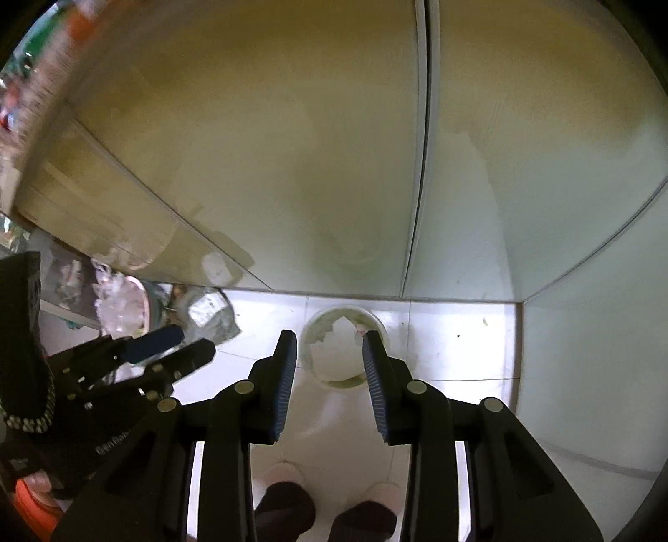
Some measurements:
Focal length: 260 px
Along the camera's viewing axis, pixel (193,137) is 15.5 cm out.
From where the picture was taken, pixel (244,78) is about 10.8 cm away.
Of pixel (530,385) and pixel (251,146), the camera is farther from pixel (530,385).
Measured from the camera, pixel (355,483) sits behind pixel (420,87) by 40.3 cm.
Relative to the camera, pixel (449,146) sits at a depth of 14.3 cm.
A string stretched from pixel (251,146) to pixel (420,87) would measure 12.3 cm.
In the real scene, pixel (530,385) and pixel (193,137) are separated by 72.0 cm, point to point.
